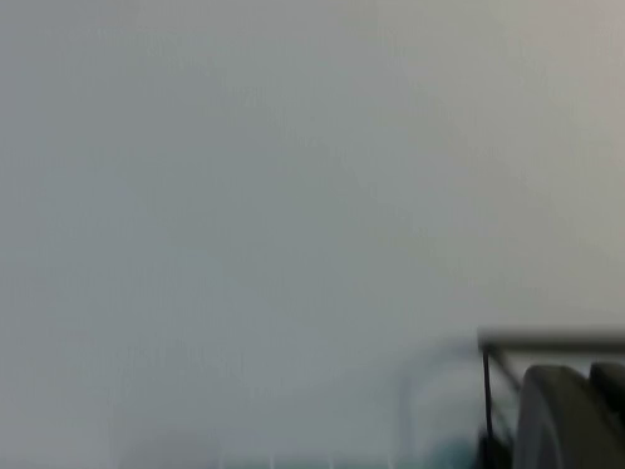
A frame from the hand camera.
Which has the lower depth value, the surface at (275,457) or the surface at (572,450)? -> Between the surface at (275,457) and the surface at (572,450), the one more in the foreground is the surface at (572,450).
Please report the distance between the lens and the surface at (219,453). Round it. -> The distance from the camera to the surface at (219,453) is 61 centimeters.
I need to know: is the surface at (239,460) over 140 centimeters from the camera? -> No
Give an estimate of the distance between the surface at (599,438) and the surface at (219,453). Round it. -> In the real scene, the surface at (599,438) and the surface at (219,453) are separated by 55 centimeters, point to point.
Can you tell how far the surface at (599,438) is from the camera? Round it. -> The z-distance from the camera to the surface at (599,438) is 9 centimeters.
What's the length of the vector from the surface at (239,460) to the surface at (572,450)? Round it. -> As the crow flies, the surface at (239,460) to the surface at (572,450) is 55 centimeters.
